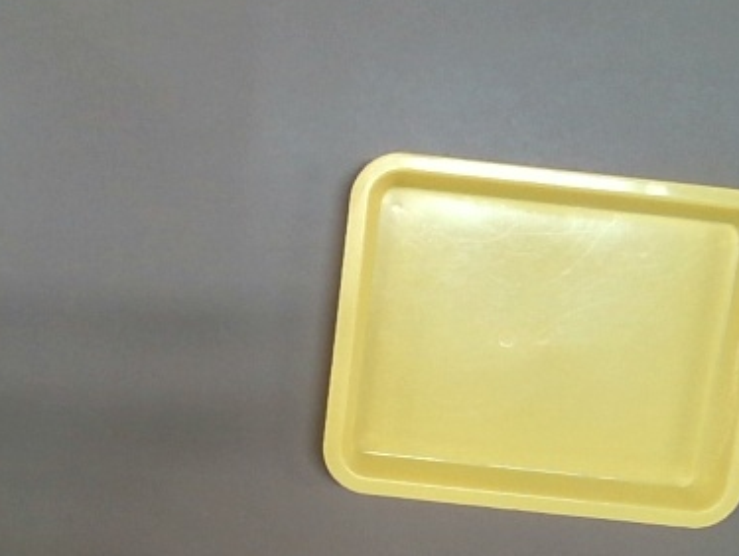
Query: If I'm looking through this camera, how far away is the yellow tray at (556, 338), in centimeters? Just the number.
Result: 61.8
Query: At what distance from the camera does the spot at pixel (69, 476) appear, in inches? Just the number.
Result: 23.8
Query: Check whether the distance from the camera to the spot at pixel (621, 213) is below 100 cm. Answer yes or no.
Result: yes
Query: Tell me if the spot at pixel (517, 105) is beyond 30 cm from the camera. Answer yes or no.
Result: yes
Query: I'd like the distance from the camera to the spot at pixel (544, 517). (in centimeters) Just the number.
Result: 62.9
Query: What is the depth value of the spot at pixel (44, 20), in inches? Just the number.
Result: 22.7
